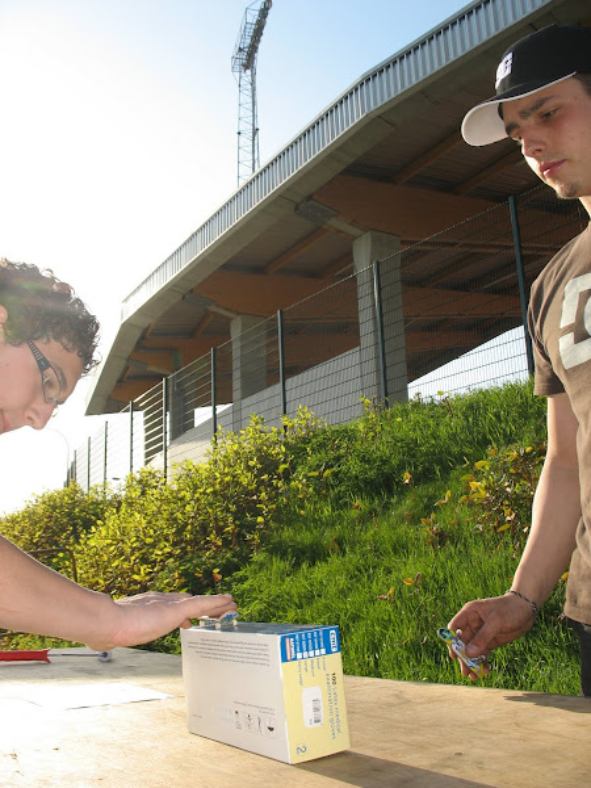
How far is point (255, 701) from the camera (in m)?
1.261
